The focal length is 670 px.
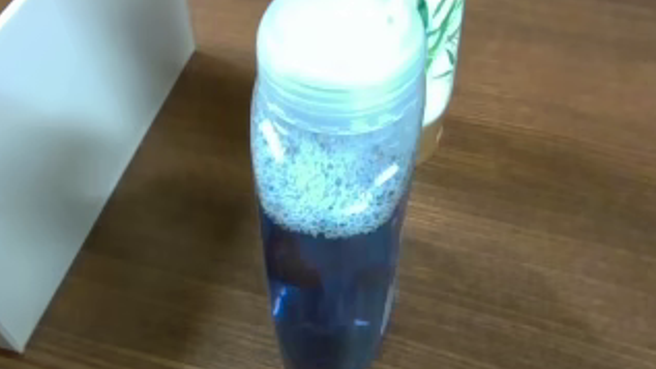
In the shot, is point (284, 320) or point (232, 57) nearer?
point (284, 320)

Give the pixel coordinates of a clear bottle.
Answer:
(336, 214)

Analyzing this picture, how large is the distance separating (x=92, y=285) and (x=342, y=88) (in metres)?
0.17

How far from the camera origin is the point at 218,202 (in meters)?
0.29

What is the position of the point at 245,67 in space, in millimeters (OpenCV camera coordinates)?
(-43, -60, 349)

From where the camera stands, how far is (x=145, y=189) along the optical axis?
0.972 feet

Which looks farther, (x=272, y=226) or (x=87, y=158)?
(x=87, y=158)

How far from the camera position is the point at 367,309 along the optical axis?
199 millimetres

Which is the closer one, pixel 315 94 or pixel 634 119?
pixel 315 94

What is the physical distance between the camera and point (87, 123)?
264 millimetres

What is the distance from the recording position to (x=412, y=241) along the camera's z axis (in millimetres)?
277

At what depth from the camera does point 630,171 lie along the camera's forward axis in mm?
301

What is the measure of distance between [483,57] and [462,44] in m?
0.01

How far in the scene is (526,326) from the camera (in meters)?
0.25

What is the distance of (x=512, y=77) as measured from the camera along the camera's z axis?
0.34 m

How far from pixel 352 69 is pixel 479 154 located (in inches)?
6.92

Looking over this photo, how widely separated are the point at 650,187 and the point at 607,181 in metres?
0.02

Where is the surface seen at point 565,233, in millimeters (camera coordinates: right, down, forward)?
(98, 20, 279)
